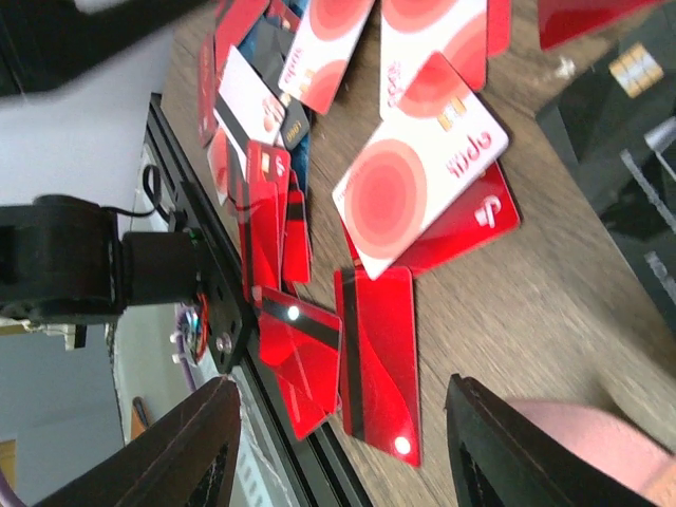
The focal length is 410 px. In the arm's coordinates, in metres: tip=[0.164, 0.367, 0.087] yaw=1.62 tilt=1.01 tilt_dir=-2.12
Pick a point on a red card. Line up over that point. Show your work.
Red card: pixel (378, 358)
Going straight down, the gripper lands at: (516, 362)
Error right in the image ≈ -0.068 m
Error up in the image ≈ -0.009 m
Image right, in the arm's axes = (cos(yaw), sin(yaw)) = (cos(1.62), sin(1.62)) = (-0.049, 0.999)
Image up, in the arm's axes = (-sin(yaw), cos(yaw)) = (-0.999, -0.049)
Move = error right × image right + error up × image up = -0.068 × (-0.049, 0.999) + (-0.009) × (-0.999, -0.049) = (0.012, -0.067) m
Target = tip + move = (0.164, 0.367) + (0.012, -0.067) = (0.176, 0.300) m
Distance to move = √(0.012² + (-0.067)²) = 0.068 m
Lined up to begin with (within 0.02 m)? 0.068 ≥ 0.02, so no
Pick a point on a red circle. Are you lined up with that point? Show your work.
Red circle: pixel (386, 194)
Going straight down, the gripper lands at: (516, 362)
Error right in the image ≈ -0.057 m
Error up in the image ≈ 0.066 m
Image right, in the arm's axes = (cos(yaw), sin(yaw)) = (cos(1.62), sin(1.62)) = (-0.049, 0.999)
Image up, in the arm's axes = (-sin(yaw), cos(yaw)) = (-0.999, -0.049)
Move = error right × image right + error up × image up = -0.057 × (-0.049, 0.999) + 0.066 × (-0.999, -0.049) = (-0.063, -0.060) m
Target = tip + move = (0.164, 0.367) + (-0.063, -0.060) = (0.101, 0.307) m
Distance to move = √((-0.063)² + (-0.060)²) = 0.087 m
Lined up (within 0.02 m)? 0.087 ≥ 0.02, so no
